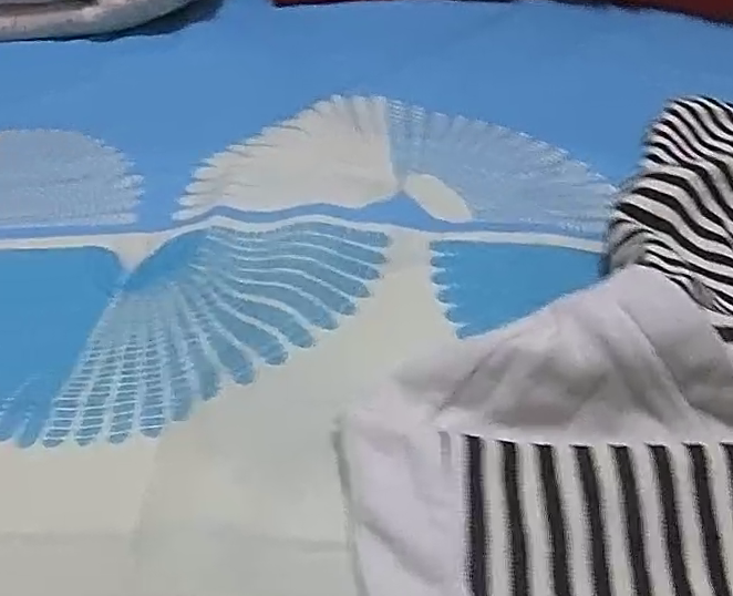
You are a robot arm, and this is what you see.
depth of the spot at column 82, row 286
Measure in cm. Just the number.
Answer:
42.7
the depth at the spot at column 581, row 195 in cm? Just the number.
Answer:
48.9
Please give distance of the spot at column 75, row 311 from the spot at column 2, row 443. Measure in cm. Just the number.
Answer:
9.1
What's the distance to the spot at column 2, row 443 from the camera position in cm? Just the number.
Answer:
33.9
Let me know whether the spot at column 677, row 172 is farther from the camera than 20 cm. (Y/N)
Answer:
Y
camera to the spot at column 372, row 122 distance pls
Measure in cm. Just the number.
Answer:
56.1
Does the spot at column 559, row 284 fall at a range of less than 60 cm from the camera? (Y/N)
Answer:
Y
